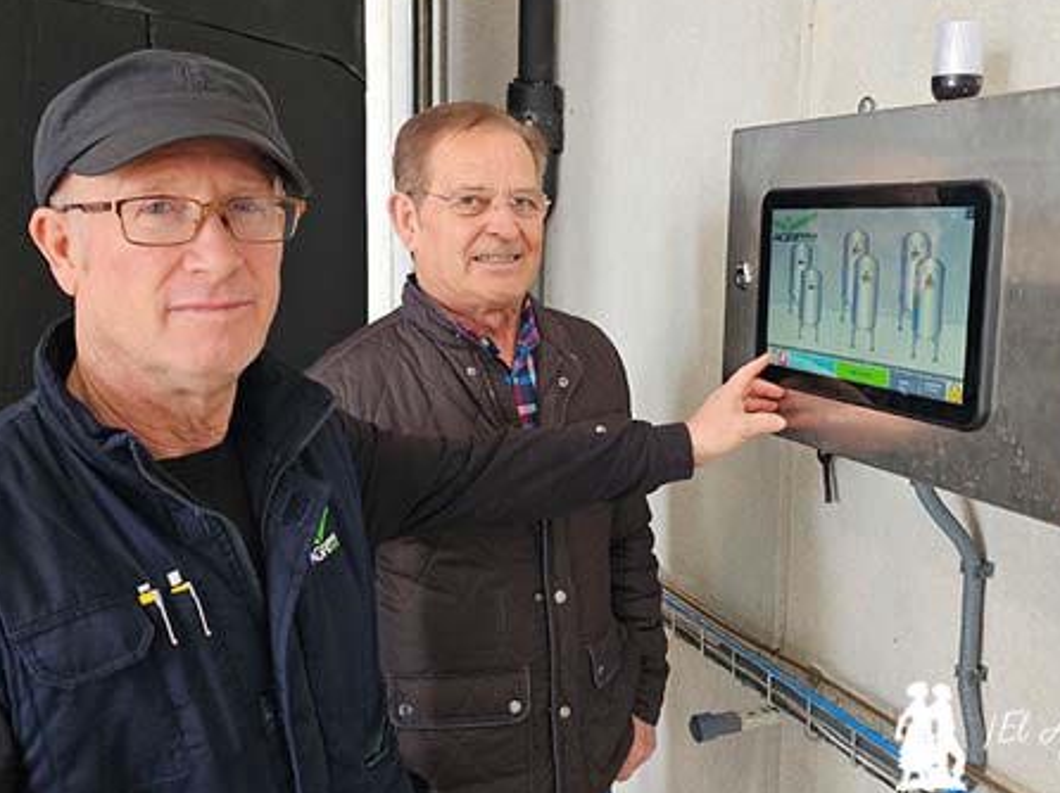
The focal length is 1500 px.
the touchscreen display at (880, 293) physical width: 1.0 feet
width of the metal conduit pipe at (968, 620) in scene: 0.1 feet
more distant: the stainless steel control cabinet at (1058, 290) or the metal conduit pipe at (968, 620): the metal conduit pipe
